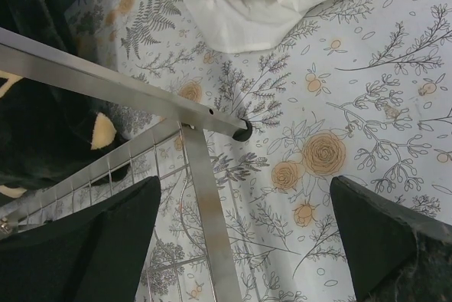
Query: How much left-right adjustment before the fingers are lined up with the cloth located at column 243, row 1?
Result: Left 0.5 cm.
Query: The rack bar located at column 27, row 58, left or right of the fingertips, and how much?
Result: Left 10.5 cm.
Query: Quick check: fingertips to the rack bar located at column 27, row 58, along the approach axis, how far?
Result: Approximately 4.1 cm.
